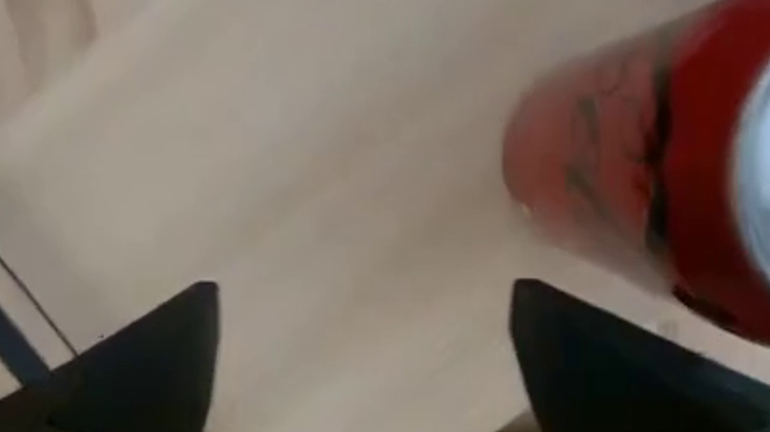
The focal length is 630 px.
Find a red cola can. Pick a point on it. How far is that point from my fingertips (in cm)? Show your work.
Where the fingertips would meet: pixel (373, 301), depth ≈ 10.9 cm
Red cola can: pixel (717, 152), depth ≈ 9.0 cm
Forward = object depth - fingertip depth = 9.0 - 10.9 = -1.9 cm
Right of the fingertips ≈ 4.9 cm
Down from the fingertips ≈ -2.5 cm
Distance = sqrt(forward^2 + right^2 + down^2) = sqrt((-1.9)^2 + 4.9^2 + (-2.5)^2) = 5.8 cm
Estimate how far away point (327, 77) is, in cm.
21.3
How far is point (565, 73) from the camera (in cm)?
17.5
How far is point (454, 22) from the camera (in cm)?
20.8
